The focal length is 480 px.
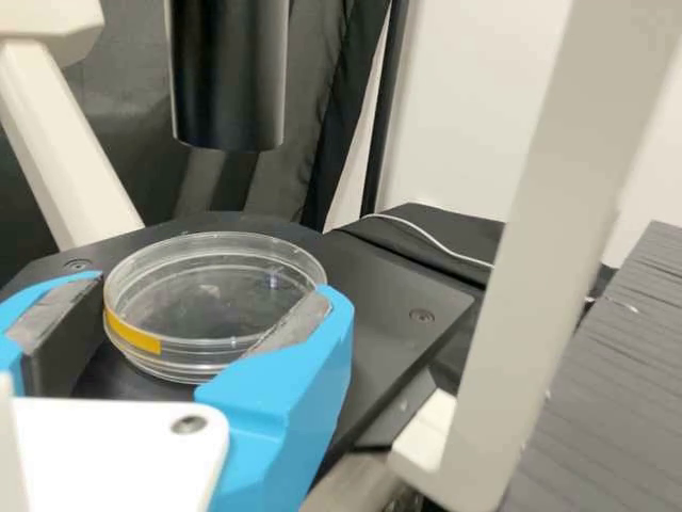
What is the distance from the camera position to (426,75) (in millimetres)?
916

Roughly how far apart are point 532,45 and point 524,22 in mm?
38

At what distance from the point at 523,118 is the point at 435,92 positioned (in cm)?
17.6

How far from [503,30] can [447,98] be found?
145 mm

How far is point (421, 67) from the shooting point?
3.011 ft

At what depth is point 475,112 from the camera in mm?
878

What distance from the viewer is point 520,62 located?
80.7 cm

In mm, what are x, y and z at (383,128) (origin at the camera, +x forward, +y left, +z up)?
(969, -85, 255)

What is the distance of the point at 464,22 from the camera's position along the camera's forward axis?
845 millimetres

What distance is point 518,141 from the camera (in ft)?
2.787

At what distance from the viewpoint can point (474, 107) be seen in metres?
0.874

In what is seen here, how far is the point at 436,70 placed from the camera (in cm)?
90.1

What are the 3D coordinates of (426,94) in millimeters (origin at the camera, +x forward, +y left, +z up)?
(927, -165, 309)

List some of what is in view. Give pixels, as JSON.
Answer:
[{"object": "black cylinder", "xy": [229, 75]}, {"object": "black stage", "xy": [394, 282]}, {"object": "clear petri dish", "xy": [204, 357]}]
